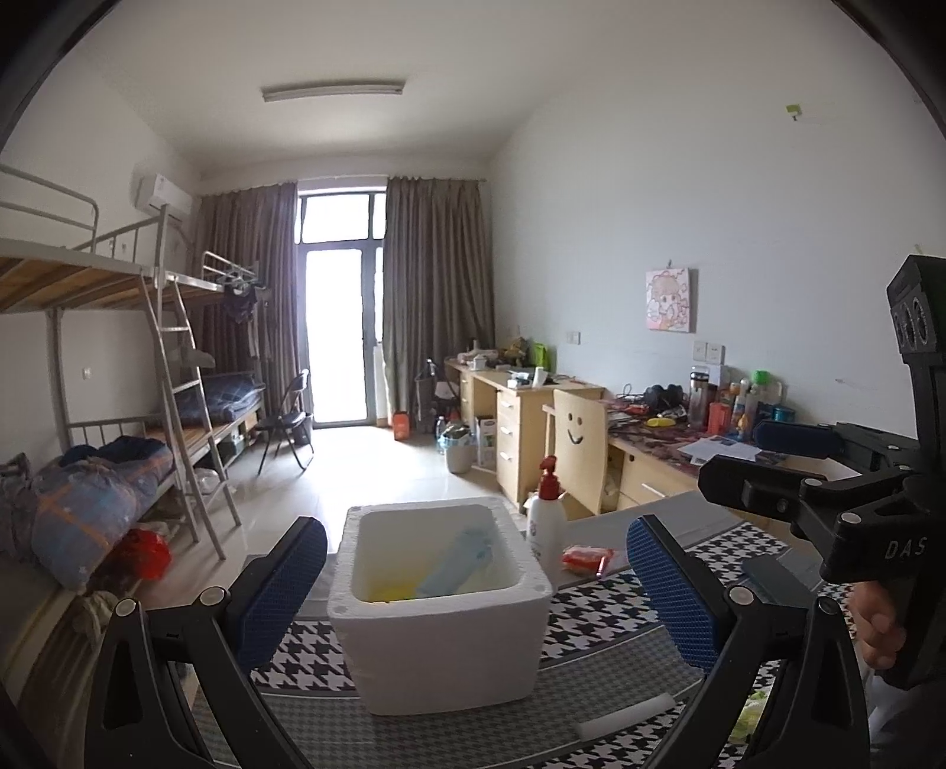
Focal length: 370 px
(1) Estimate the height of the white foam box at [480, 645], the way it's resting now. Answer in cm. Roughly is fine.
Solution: 16
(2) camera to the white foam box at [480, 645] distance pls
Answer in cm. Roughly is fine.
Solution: 25
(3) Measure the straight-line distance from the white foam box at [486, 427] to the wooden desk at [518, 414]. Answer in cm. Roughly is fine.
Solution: 75
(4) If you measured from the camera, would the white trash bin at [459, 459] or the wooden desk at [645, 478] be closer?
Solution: wooden desk
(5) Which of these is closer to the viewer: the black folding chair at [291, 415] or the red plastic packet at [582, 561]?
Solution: red plastic packet
